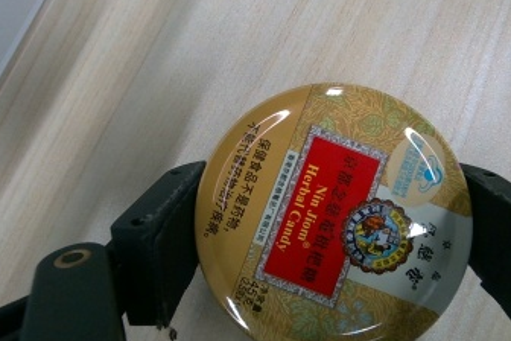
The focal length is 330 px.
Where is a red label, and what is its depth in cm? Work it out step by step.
Pixel: (335, 180)
Opposite edges: (297, 283), (347, 148)
Span in the image = √((347 - 297)² + (283 - 148)²) = 144 px
True span ≈ 3.2 cm
Distance = focal length × true span / span in the image = 330 × 3.2 / 144 = 7.3 cm
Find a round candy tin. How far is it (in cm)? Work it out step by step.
Pixel: (335, 221)
Opposite edges: (196, 213), (470, 213)
Span in the image = 470 - 196 = 274 px
True span ≈ 6.4 cm
Distance = focal length × true span / span in the image = 330 × 6.4 / 274 = 7.7 cm
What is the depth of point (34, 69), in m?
0.109
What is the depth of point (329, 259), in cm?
7.4
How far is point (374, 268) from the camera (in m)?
0.073
